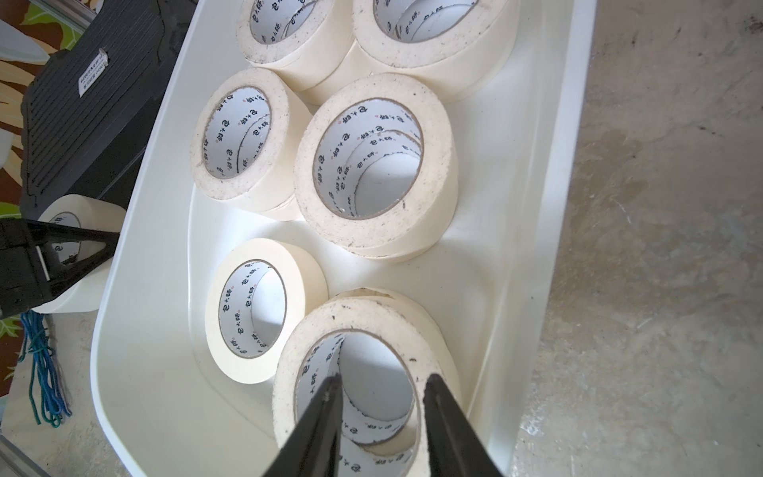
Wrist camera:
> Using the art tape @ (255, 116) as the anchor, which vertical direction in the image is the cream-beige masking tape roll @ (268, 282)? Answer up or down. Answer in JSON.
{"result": "down"}
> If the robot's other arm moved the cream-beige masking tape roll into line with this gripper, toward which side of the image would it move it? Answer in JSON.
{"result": "right"}
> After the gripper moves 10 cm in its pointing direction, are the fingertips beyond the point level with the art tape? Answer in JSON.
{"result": false}
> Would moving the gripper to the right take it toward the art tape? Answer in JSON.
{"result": false}
